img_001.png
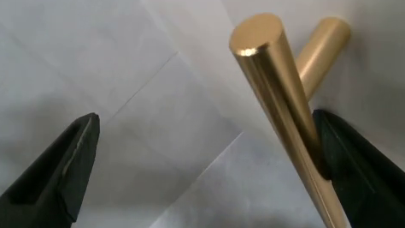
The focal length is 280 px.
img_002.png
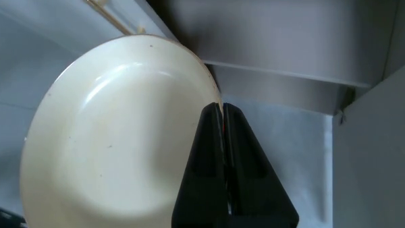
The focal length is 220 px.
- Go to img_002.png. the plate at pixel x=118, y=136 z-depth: 16.3 cm
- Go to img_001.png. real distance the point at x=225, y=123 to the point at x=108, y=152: 33.6 cm
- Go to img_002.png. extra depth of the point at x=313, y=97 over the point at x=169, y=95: 51.4 cm
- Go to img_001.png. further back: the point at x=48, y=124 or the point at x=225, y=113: the point at x=225, y=113
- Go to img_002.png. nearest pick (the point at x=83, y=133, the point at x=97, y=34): the point at x=83, y=133
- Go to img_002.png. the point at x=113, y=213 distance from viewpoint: 14.9 cm
